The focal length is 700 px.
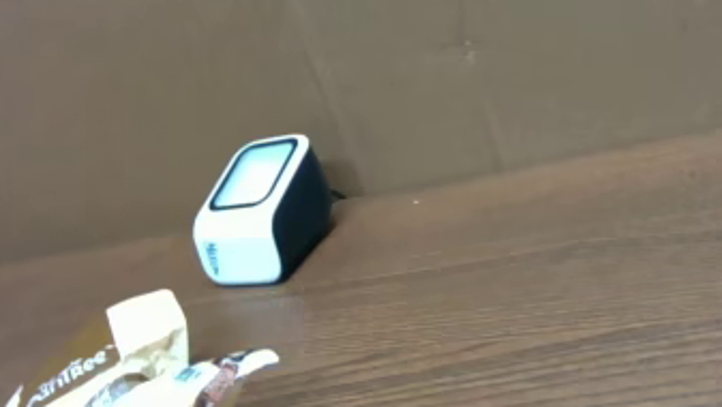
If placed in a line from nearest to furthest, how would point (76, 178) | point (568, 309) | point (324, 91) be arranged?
1. point (568, 309)
2. point (324, 91)
3. point (76, 178)

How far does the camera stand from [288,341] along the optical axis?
20.13 inches

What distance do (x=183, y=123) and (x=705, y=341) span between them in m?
0.576

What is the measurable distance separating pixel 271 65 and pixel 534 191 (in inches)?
11.19

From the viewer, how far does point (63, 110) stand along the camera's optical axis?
32.16 inches

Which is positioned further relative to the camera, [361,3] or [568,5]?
[361,3]

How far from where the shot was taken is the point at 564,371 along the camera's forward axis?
373 mm

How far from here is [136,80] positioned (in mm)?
756

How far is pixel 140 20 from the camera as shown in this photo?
718mm

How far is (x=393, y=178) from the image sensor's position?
2.288ft

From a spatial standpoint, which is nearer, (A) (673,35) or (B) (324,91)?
(A) (673,35)

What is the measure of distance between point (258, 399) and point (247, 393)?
0.042 feet

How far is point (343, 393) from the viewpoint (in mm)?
432

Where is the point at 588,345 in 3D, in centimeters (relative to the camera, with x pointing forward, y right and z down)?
(38.5, 13.0, 8.1)

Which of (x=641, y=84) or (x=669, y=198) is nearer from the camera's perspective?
(x=669, y=198)

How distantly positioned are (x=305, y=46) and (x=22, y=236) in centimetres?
52.5

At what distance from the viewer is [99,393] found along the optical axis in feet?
1.375

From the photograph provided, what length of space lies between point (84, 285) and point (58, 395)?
0.355 m

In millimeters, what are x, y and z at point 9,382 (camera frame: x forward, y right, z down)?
(621, -296, 152)

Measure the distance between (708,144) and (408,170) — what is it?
0.910 ft

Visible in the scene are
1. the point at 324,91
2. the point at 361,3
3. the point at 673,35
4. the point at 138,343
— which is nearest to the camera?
the point at 138,343

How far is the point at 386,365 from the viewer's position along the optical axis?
44.1 cm

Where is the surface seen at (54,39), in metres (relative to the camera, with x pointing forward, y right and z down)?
(0.772, -0.321, -0.173)
